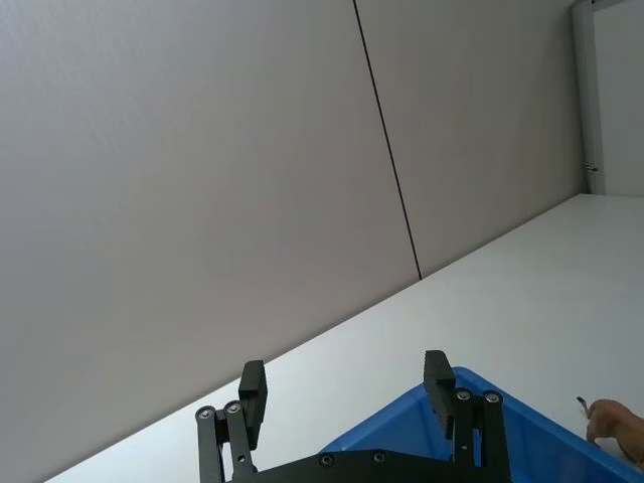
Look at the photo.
- more remote of the spot at x=42, y=65 and the spot at x=282, y=319: spot at x=282, y=319
- the spot at x=511, y=191 range from camera (inches): 28.4
- camera depth of the spot at x=471, y=61 (inches): 25.0
- the spot at x=511, y=191 distance from the spot at x=125, y=307 (inches): 25.7
- the spot at x=529, y=370 depth (from camera) (inches): 16.0
